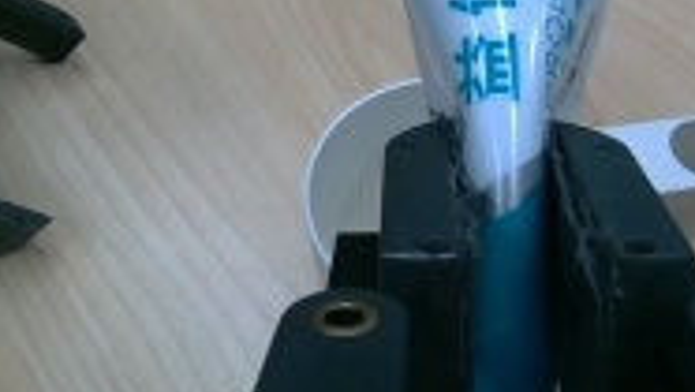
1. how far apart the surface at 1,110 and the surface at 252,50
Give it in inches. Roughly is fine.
4
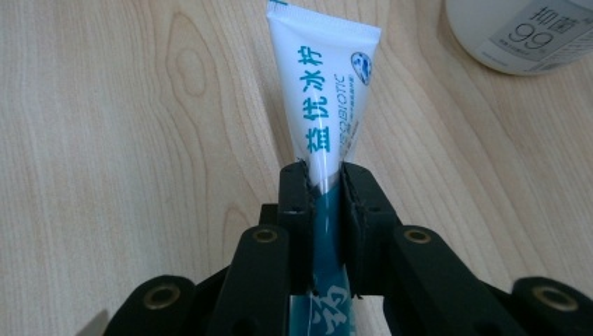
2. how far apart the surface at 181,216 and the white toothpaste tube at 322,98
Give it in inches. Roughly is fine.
3
